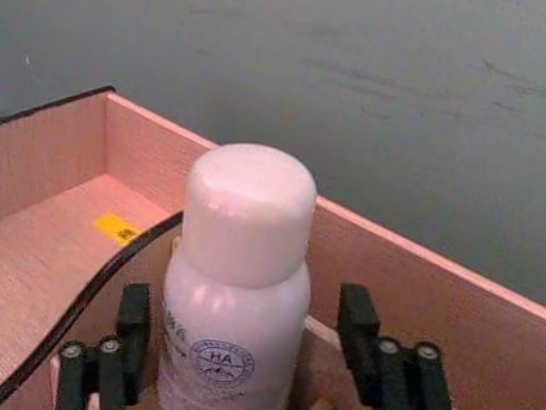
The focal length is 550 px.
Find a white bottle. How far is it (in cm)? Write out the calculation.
Pixel: (237, 282)
Endpoints: (166, 281), (309, 290)
Size in pixels = sqrt((309 - 166)**2 + (290 - 281)**2) = 143 px
Physical size ~ 4.2 cm
Depth = focal length * physical size / size in pixels = 550 * 4.2 / 143 = 16.2 cm
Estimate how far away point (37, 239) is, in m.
0.28
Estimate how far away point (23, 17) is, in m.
0.49
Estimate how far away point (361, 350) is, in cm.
14.0
